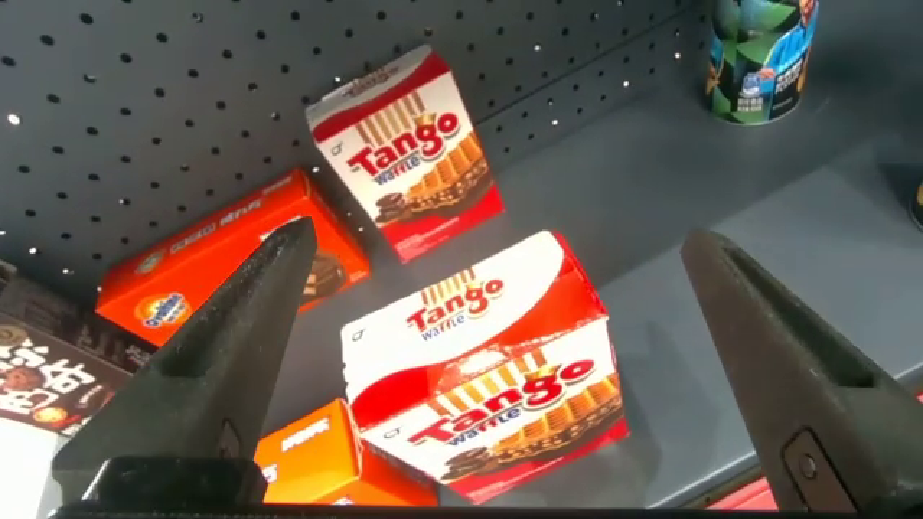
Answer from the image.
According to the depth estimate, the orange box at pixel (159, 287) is 0.337 m from the camera.
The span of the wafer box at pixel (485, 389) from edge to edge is 0.094 m.
